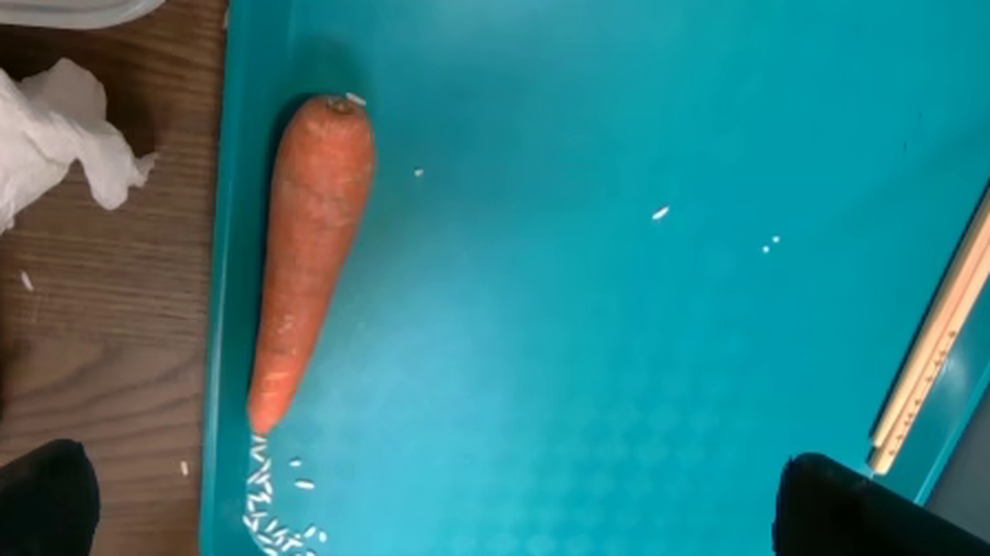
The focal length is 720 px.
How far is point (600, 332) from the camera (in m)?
0.272
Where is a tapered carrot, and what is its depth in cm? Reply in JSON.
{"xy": [327, 159], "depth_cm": 20.7}
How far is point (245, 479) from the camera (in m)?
0.283
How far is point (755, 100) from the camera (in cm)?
24.1
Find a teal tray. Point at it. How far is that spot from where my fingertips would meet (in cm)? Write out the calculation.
Where the fingertips would meet: at (430, 480), depth ≈ 9.5 cm
Teal tray: at (689, 38), depth ≈ 23.1 cm
Forward = object depth - fingertip depth = 23.1 - 9.5 = 13.6 cm
Right of the fingertips ≈ 8.2 cm
Down from the fingertips ≈ -9.4 cm
Distance = √(forward² + right² + down²) = √(13.6² + 8.2² + (-9.4)²) = 18.5 cm
